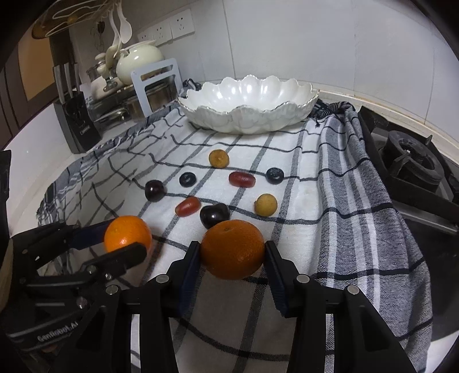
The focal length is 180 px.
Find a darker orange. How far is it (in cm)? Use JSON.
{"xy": [232, 253], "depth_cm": 10.3}
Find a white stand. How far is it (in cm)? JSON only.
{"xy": [158, 83], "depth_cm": 41.7}
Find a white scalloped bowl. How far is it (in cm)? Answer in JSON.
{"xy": [249, 122], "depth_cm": 24.1}
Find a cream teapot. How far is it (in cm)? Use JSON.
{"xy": [138, 60], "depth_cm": 33.9}
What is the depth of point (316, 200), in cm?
18.1
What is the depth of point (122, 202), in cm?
22.2
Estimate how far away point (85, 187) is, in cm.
27.0
